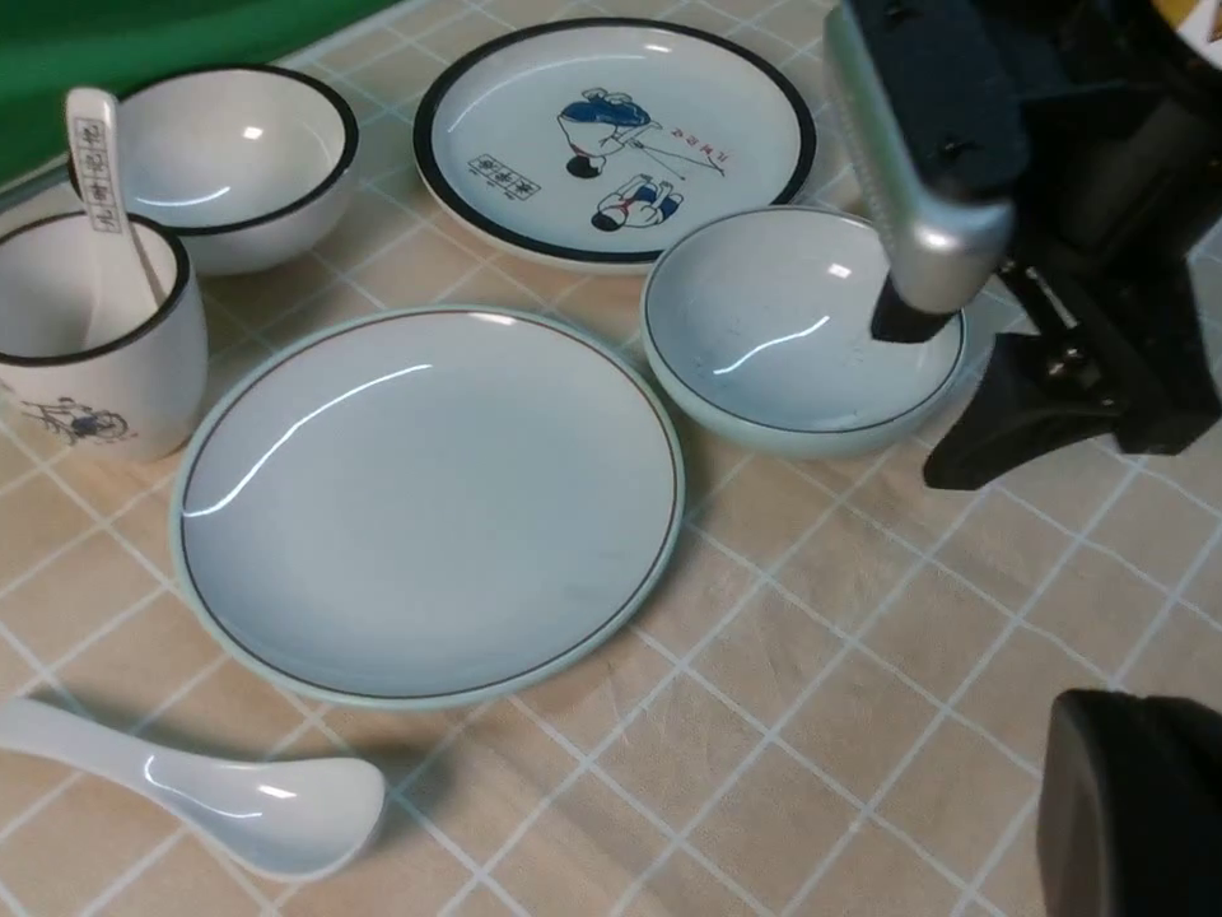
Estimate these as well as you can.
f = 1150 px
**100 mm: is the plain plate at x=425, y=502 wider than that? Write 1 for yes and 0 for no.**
1

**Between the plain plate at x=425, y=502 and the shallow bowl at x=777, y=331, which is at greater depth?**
shallow bowl

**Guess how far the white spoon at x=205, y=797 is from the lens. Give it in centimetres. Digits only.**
35.9

